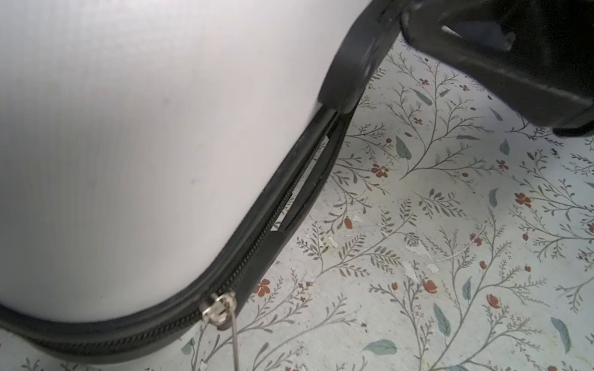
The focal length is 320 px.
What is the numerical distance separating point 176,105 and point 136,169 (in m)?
0.01

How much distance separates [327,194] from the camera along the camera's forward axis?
0.31 metres

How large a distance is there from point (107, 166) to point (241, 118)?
32mm

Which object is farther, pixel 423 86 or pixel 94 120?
pixel 423 86

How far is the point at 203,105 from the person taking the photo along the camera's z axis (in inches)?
2.48

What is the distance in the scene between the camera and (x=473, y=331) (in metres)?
0.27

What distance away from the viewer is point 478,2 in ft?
0.54

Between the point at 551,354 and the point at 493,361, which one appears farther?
the point at 551,354

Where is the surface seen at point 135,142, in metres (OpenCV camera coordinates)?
(-0.030, -0.008, 0.056)

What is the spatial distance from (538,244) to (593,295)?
0.06 meters

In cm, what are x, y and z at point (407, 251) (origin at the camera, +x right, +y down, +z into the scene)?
(9.2, 5.5, 29.9)

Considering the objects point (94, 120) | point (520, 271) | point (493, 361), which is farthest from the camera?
point (520, 271)

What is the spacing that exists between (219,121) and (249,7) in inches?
0.81

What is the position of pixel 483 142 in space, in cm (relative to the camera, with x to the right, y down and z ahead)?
(21.6, -4.5, 43.8)

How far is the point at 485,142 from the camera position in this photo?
44.2 cm

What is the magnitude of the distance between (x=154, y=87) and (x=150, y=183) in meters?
0.02

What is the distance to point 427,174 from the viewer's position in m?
0.37

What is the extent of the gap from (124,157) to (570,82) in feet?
0.60

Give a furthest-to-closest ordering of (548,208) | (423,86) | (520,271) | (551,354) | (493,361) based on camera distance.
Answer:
(423,86)
(548,208)
(520,271)
(551,354)
(493,361)

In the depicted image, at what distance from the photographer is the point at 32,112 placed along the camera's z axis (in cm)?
4.6

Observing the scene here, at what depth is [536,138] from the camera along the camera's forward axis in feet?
1.58

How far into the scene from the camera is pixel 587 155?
49.4cm

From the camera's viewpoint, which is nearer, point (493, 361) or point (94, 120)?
point (94, 120)
